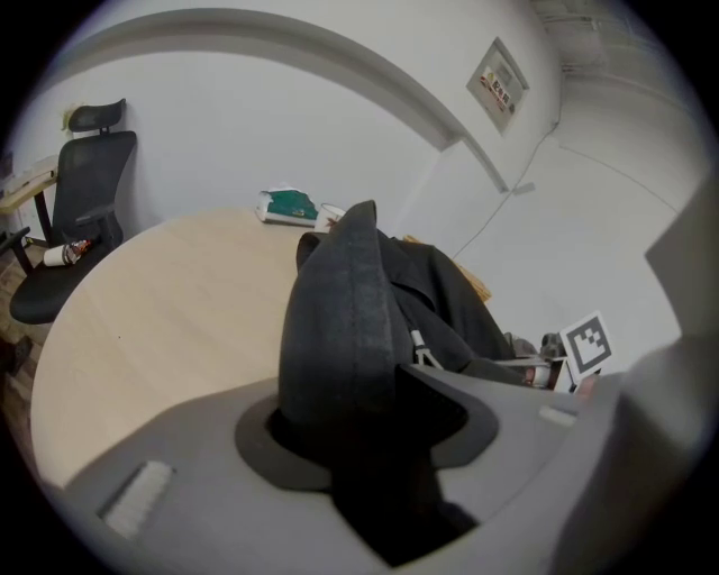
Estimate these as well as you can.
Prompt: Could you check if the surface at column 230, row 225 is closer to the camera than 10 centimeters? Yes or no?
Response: No.

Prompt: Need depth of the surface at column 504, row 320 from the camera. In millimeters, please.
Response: 1003 millimeters.

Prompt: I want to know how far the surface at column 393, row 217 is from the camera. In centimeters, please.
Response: 107.6 centimeters.

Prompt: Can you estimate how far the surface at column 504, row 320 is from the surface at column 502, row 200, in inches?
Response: 37.7 inches.

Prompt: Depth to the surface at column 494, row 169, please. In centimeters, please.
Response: 83.3 centimeters.

